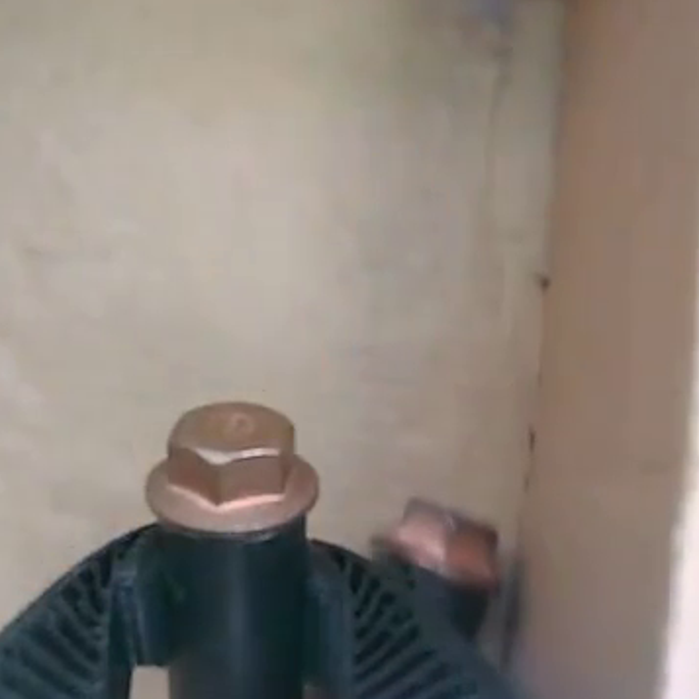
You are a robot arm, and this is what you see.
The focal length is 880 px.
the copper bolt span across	0.8 inches
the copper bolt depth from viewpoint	4.1 inches
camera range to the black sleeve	4.4 inches
